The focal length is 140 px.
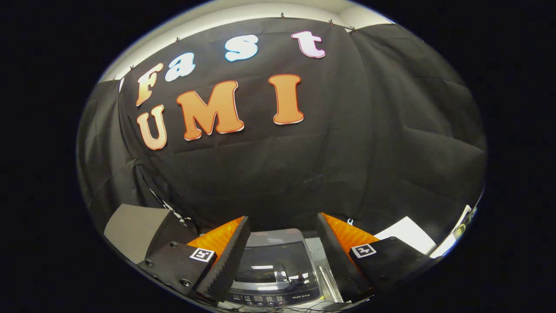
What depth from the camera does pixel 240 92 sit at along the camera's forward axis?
2.095 feet

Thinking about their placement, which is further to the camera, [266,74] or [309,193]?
[309,193]

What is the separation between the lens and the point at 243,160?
0.78 meters

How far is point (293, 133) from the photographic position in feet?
2.52

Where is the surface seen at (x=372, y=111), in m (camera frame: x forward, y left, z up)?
(0.737, -0.601, 0.363)

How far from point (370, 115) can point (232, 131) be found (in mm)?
881

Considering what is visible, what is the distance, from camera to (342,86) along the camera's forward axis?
2.282ft

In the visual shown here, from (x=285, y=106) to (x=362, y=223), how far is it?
1297 millimetres

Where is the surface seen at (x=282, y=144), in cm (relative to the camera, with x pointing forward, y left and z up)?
(78.2, -0.3, 9.8)

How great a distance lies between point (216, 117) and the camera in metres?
0.67

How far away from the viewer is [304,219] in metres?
1.04

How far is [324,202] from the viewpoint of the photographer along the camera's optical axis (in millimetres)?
999

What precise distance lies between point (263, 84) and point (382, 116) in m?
0.77

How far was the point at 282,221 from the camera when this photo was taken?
3.335ft

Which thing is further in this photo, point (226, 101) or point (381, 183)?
point (381, 183)

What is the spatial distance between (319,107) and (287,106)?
0.610 feet

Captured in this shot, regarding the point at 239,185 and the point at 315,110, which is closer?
the point at 315,110
